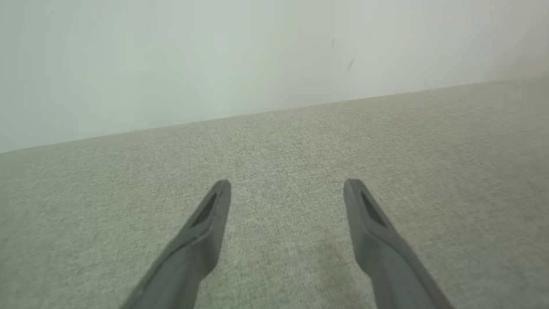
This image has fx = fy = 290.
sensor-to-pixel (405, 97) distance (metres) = 0.299
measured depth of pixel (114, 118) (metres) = 0.398
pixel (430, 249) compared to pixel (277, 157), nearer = pixel (430, 249)
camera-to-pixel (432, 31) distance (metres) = 0.468
